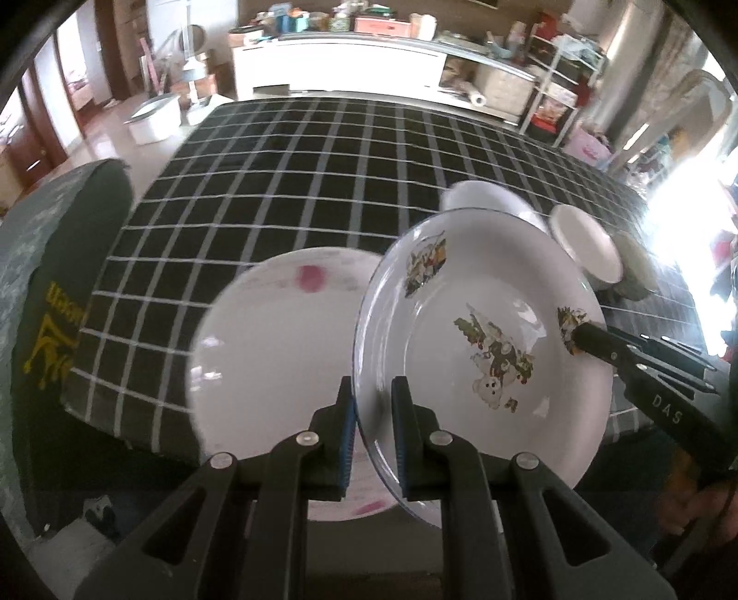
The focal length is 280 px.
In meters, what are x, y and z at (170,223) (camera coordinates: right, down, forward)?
(-0.239, -0.102, 0.260)

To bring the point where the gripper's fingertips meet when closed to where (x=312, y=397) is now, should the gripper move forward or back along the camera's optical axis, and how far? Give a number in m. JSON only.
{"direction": "forward", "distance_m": 0.066}

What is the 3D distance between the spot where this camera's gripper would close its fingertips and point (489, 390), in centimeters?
7.1

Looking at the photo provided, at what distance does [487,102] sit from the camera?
1311mm

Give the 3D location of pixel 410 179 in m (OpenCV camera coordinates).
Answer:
(0.047, -0.163, 0.328)

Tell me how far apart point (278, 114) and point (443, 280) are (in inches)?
17.25

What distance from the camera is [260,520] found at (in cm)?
4.5

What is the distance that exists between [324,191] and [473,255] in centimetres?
21.0

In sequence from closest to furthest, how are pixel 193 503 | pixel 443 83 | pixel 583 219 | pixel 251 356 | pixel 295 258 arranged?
pixel 193 503, pixel 251 356, pixel 295 258, pixel 583 219, pixel 443 83

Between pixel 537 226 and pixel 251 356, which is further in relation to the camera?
pixel 537 226

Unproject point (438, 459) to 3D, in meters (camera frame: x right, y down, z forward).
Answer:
(0.018, 0.042, 0.070)

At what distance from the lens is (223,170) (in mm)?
305

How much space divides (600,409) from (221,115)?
0.659 m

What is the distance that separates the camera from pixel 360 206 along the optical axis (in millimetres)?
295

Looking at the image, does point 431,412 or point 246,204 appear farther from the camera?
point 246,204

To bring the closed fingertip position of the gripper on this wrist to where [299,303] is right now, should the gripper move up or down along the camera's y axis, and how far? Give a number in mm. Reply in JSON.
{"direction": "up", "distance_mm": 39}

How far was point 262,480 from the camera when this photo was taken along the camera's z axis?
0.058 meters

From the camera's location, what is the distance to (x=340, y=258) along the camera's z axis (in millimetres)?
219

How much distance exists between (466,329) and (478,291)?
0.084 ft

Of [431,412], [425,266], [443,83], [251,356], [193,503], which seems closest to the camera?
[193,503]

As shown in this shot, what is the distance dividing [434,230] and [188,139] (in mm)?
467

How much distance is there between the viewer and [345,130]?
36.9 cm

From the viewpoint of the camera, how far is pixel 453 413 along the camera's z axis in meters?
0.140

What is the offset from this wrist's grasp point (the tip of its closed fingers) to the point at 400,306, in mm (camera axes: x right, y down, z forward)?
(14, -36, 11)

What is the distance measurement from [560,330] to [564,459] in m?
0.088

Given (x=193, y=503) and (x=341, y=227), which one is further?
(x=341, y=227)

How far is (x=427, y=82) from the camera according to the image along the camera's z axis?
120.8 centimetres
